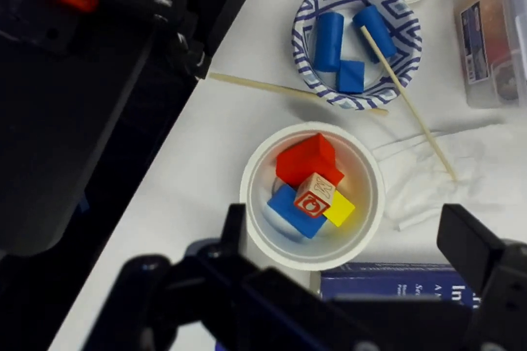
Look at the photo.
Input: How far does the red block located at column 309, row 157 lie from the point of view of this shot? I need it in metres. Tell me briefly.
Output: The camera is 0.373 metres from the red block located at column 309, row 157.
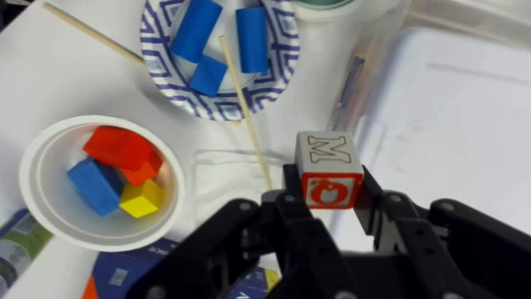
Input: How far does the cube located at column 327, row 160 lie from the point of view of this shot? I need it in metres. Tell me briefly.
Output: The camera is 0.149 metres from the cube located at column 327, row 160.
